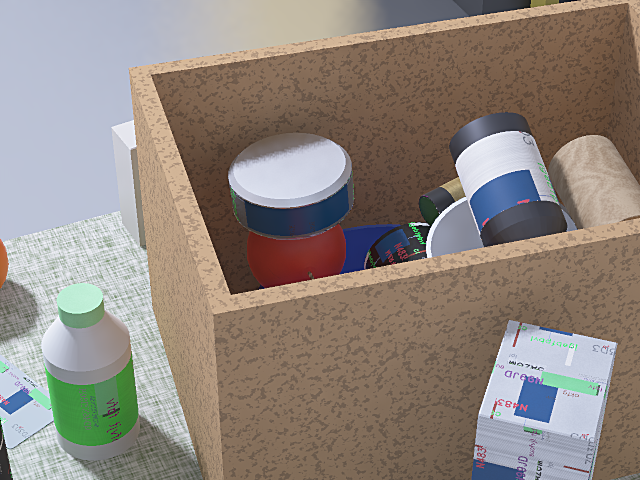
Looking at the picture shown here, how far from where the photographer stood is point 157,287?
102.4 cm

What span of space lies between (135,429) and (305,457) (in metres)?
0.17

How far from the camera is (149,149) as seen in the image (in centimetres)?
91.5

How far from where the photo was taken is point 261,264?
96.9cm

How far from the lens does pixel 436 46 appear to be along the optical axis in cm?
99.7

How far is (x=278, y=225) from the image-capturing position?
93.2cm

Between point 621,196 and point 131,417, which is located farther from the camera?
point 131,417

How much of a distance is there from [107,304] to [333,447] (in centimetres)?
30.7

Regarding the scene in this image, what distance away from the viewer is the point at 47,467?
0.96 metres

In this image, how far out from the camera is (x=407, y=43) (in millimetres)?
988

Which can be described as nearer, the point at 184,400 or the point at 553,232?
the point at 553,232

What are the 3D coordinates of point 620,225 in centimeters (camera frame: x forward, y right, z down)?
(81.8, 17.6, -0.9)

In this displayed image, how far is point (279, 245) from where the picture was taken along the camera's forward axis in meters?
0.96

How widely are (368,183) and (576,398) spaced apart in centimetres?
34.7

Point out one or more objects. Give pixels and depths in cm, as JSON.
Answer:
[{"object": "bottle", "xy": [505, 180], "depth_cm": 87.7}, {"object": "can", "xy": [291, 186], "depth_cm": 93.3}]

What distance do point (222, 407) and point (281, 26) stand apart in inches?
79.15

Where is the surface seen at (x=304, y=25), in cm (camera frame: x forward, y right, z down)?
(275.0, -3.1, -42.3)

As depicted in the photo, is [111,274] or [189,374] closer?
[189,374]
